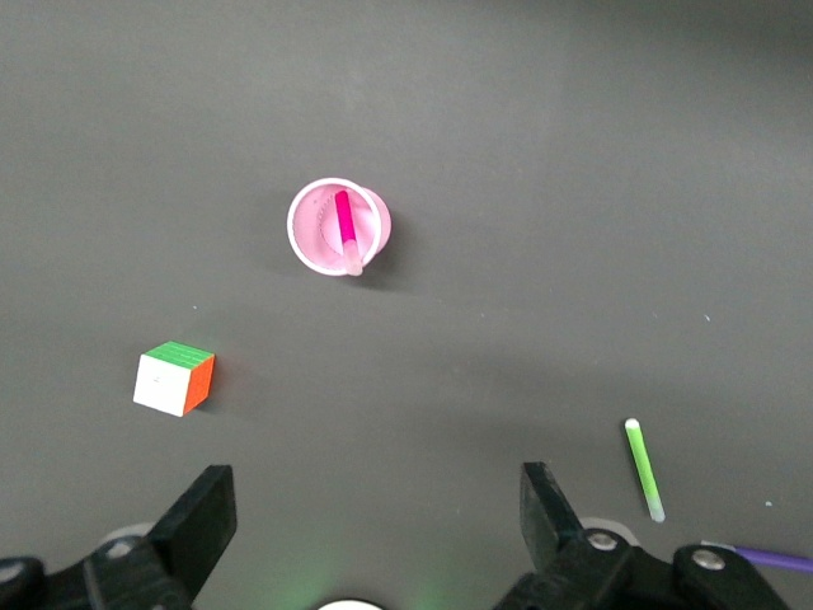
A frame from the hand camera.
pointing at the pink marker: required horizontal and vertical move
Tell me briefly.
57 mm left and 141 mm up should do it.
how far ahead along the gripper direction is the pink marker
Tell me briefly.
Roughly 344 mm.
